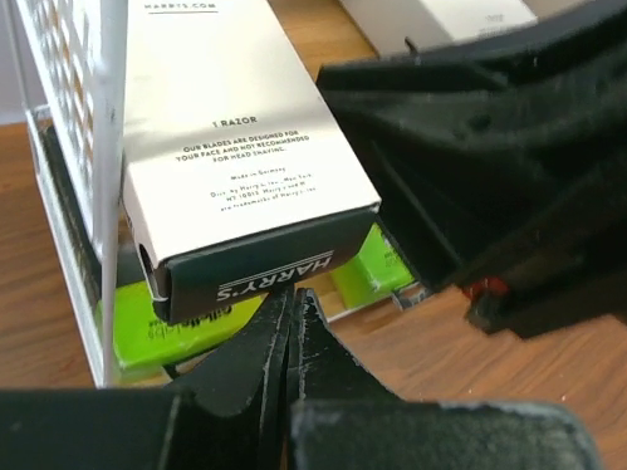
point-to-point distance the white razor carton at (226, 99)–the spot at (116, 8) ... 5cm
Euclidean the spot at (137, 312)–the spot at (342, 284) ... 17cm
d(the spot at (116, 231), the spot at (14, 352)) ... 26cm
